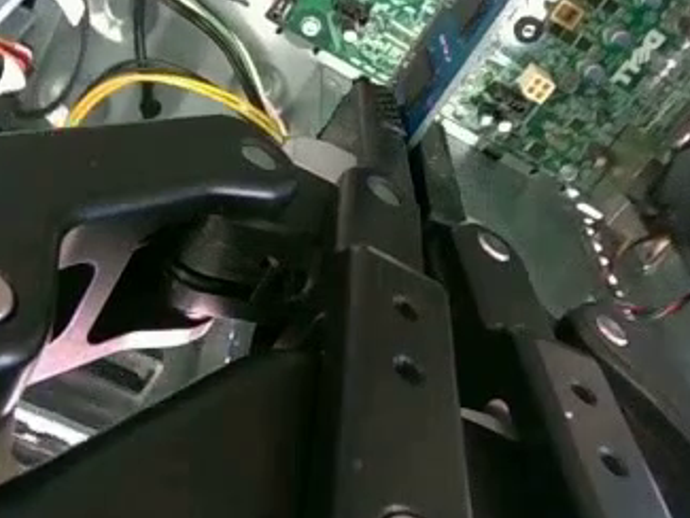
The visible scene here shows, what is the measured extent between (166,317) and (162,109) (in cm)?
26.7

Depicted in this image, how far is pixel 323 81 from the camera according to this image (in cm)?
34.3

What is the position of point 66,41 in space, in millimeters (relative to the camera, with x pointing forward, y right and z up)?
(343, -116, 91)

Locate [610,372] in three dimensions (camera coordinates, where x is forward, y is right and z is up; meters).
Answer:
(0.116, 0.036, -0.015)

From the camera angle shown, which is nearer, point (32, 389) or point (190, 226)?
point (190, 226)

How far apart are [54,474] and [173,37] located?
300mm

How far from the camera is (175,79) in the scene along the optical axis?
0.31 m

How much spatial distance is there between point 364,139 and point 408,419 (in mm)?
75

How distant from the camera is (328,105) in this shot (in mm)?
334

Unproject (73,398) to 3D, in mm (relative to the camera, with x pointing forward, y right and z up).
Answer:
(251, -81, -41)

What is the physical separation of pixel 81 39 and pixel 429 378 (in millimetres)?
300

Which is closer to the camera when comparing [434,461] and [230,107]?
[434,461]

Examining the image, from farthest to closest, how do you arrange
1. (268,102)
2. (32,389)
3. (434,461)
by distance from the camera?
(268,102), (32,389), (434,461)

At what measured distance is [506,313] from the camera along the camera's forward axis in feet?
0.38

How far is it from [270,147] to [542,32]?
24.3 cm

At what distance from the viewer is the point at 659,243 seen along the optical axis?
13.39 inches

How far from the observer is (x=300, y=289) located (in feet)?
0.37

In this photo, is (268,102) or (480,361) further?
(268,102)

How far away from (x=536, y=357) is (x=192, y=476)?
0.05m

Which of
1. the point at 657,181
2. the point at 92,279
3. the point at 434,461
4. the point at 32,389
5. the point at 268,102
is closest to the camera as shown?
the point at 434,461

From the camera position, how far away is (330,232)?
114mm

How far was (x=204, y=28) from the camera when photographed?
1.079ft

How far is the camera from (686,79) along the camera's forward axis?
1.144ft
